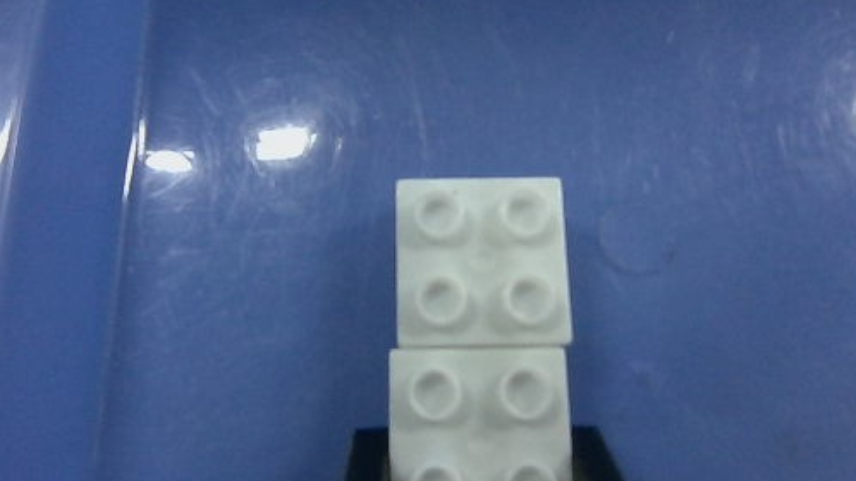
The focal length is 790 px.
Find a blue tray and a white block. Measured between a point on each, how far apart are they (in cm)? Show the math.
Blue tray: pixel (258, 9), depth: about 18.5 cm
White block: pixel (483, 272), depth: about 14.6 cm
Offset across the image: about 7.5 cm
Depth offset = 18.5 - 14.6 = 3.9 cm
Distance = sqrt(offset across the image^2 + depth offset^2) = sqrt(7.5^2 + 3.9^2) = 8.5 cm
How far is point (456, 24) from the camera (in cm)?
18.4
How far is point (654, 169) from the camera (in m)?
0.173
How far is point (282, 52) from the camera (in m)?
0.182
